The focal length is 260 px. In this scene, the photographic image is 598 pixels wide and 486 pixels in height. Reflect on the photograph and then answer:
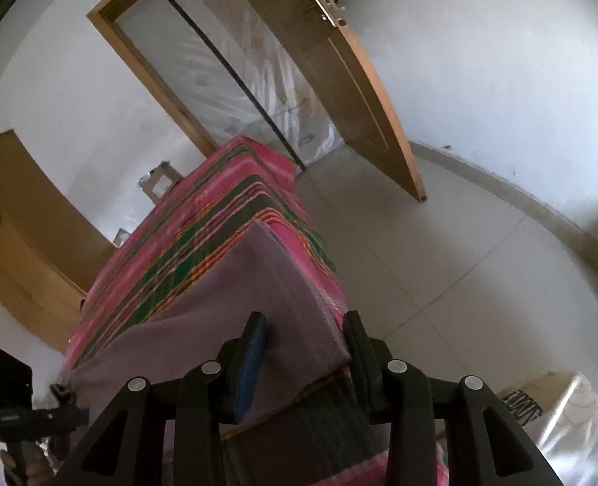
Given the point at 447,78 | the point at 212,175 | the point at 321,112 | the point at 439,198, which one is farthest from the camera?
the point at 321,112

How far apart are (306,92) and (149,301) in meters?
1.84

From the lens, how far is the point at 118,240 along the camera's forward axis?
148.9 cm

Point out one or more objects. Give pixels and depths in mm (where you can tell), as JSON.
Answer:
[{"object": "garment", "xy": [267, 282], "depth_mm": 141}, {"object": "open wooden door", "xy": [350, 91], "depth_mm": 989}, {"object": "white bag", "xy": [570, 432]}, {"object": "wooden cabinet", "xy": [26, 224]}]

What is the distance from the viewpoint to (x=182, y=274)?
0.834 ft

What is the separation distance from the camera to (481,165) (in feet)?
2.83

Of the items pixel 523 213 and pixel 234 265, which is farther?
pixel 523 213

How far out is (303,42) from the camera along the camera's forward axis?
3.327ft

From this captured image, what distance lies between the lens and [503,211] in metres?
0.77

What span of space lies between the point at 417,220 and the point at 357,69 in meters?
0.67

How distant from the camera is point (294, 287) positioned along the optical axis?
0.422 feet

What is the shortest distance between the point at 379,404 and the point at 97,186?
6.237ft

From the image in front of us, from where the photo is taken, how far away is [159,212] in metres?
0.59

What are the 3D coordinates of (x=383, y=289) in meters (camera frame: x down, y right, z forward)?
(0.172, 0.313, 0.904)

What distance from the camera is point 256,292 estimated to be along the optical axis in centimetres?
14.3

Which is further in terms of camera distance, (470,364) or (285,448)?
(470,364)

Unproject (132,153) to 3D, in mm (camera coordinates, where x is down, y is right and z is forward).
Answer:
(-568, -1044, 1285)

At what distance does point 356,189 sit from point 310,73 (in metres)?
0.81
